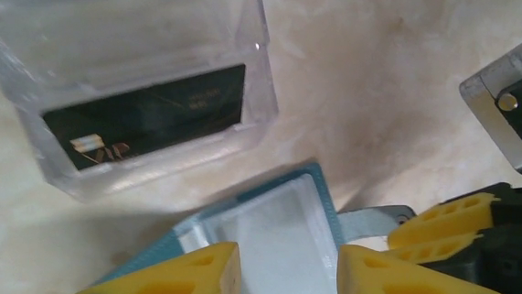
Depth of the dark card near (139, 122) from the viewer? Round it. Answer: 6 inches
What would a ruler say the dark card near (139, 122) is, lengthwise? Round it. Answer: 3 inches
